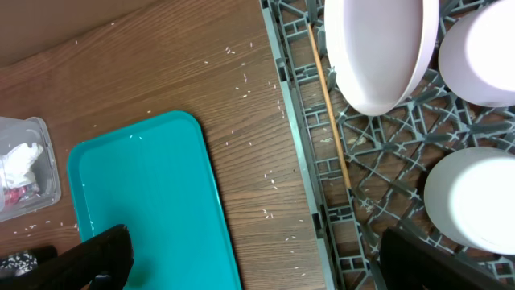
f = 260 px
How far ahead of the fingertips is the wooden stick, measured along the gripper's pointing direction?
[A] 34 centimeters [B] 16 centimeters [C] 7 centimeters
A
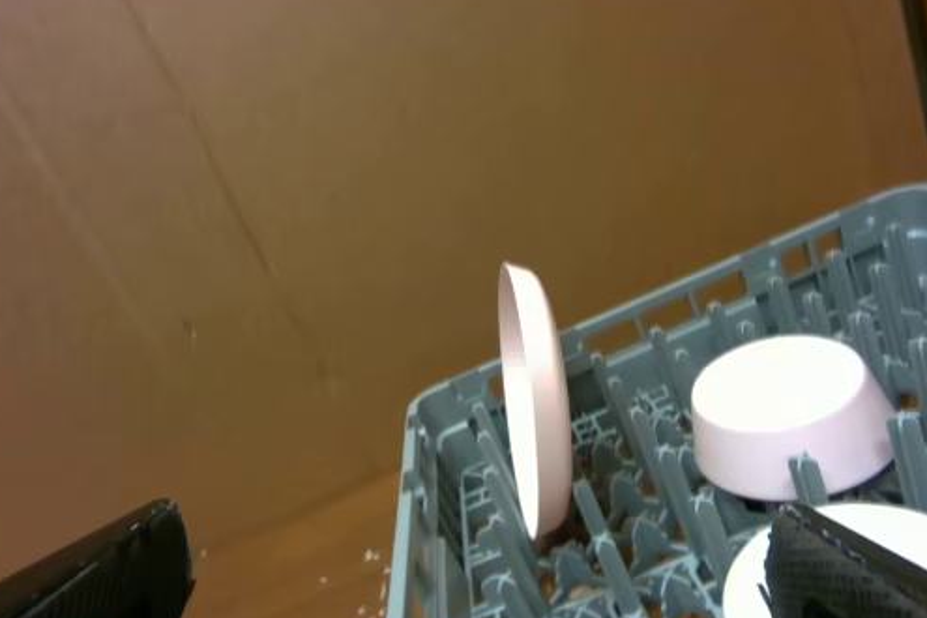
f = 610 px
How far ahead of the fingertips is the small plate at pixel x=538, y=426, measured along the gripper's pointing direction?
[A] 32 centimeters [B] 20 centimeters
B
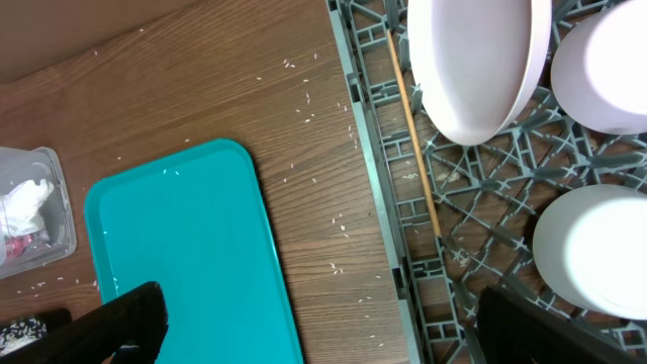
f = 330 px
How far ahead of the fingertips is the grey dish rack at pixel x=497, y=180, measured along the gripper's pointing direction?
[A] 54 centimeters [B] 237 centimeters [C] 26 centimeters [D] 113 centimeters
C
